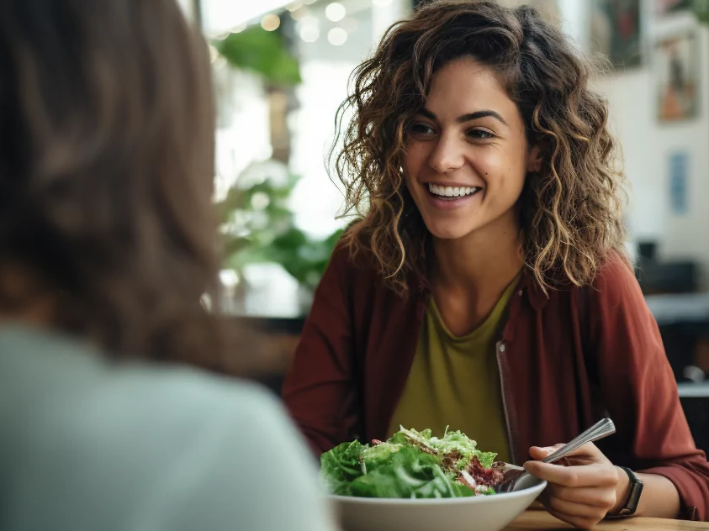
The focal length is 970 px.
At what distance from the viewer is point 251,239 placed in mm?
4772

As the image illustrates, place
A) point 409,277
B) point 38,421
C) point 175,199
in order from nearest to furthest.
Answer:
1. point 38,421
2. point 175,199
3. point 409,277

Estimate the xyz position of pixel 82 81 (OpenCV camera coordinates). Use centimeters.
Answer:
(-16, -11, 58)

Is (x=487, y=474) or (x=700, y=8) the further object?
(x=700, y=8)

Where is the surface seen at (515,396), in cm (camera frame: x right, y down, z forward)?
(28, 23, 167)

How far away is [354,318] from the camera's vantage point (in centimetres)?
182

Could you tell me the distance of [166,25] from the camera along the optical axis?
0.64 m

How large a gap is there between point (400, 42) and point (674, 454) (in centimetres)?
87

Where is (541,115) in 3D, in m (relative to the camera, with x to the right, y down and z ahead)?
(0.33, -0.27, 1.73)

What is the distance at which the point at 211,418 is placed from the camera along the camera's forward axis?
0.50 m

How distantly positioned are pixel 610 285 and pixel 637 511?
0.43 meters

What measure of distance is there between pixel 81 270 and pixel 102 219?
3 cm

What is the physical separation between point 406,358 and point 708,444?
0.53 m

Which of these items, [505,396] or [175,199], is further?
[505,396]

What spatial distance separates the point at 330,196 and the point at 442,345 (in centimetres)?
507

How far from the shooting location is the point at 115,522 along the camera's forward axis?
1.52 feet

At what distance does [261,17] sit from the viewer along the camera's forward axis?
772 centimetres

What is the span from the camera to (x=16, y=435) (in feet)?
1.54

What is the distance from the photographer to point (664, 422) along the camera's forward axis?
1501 millimetres

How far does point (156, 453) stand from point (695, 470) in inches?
46.7

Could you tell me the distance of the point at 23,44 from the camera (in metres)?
0.57

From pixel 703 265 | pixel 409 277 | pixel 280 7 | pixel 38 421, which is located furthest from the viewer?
pixel 280 7

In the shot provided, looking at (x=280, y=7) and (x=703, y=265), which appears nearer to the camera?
(x=703, y=265)
